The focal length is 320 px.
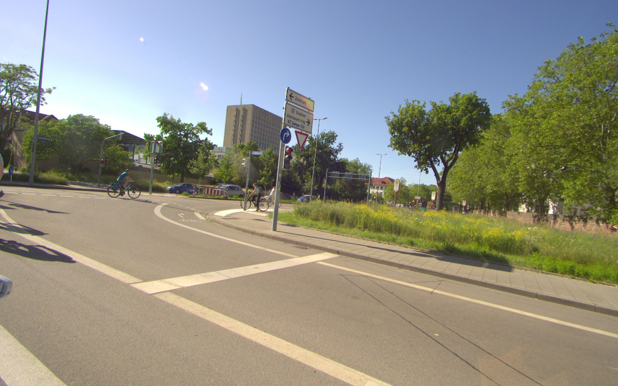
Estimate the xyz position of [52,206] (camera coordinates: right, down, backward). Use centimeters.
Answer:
(-992, 16, -1222)

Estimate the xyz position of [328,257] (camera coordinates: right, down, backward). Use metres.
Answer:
(0.52, 1.52, -8.97)

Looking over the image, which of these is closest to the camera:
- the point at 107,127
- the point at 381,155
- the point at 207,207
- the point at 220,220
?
the point at 220,220

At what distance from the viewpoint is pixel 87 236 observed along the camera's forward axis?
7.56 m

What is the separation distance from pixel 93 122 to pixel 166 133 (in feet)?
39.9

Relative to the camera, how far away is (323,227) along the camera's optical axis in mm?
13759

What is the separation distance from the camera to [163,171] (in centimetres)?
5050

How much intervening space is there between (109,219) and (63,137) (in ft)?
114

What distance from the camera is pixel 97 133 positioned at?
38.4m

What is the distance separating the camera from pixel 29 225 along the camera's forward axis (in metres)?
7.95

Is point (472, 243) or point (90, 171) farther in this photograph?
point (90, 171)

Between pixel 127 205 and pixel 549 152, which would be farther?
pixel 549 152

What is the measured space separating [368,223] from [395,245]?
2.69 metres

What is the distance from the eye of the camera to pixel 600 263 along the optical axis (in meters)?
9.86

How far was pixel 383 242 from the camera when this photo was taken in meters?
12.0

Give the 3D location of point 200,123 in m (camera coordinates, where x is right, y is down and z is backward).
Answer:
(-19.16, -13.11, -55.13)

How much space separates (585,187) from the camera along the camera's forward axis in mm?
28256

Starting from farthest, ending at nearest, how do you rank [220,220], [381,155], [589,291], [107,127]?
[381,155] → [107,127] → [220,220] → [589,291]

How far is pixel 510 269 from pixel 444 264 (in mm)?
2157

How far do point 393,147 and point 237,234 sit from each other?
1826cm

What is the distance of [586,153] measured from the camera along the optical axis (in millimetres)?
29019

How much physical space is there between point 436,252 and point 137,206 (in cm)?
1396

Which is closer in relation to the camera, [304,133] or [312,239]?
[312,239]
